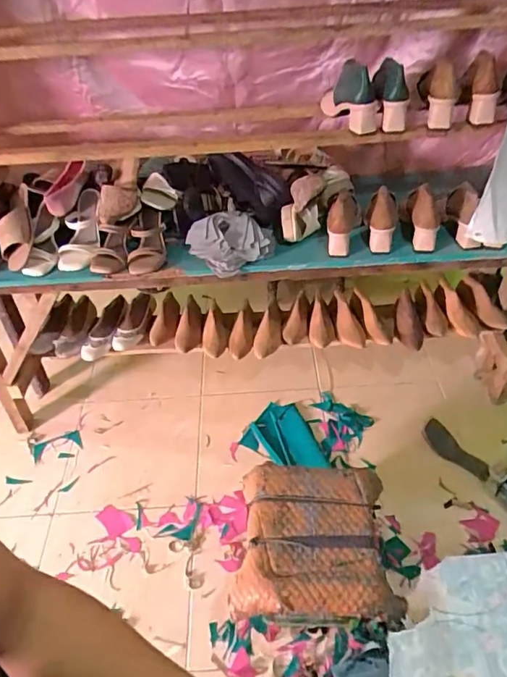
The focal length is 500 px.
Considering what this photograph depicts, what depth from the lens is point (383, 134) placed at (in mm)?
1121

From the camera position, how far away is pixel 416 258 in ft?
3.907

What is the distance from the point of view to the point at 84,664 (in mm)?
351

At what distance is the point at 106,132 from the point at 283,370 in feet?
3.064

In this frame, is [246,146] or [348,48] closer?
[246,146]

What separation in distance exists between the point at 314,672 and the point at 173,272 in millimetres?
965

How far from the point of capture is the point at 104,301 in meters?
1.651

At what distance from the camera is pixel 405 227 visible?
4.146 feet

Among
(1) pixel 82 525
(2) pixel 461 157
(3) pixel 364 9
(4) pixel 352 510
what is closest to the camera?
(4) pixel 352 510

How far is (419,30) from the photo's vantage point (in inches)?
47.28

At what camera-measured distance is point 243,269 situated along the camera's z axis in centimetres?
118.2

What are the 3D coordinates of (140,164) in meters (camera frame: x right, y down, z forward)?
(-0.285, -0.440, 1.256)

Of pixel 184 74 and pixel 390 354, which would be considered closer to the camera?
pixel 184 74

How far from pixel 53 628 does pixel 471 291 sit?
5.227 ft

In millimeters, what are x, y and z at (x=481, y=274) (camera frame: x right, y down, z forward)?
(795, -222, 1723)

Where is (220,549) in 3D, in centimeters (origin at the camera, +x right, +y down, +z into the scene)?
(-8.7, 56.3, 131.9)

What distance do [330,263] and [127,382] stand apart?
0.936 m

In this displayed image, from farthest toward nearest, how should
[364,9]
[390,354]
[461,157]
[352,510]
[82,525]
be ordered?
[390,354], [461,157], [82,525], [364,9], [352,510]

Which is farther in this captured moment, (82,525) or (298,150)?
(82,525)

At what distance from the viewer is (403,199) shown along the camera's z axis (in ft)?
4.172

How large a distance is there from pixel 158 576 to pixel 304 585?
48.6cm

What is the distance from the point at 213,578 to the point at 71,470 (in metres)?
0.571

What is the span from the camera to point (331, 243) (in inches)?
46.07
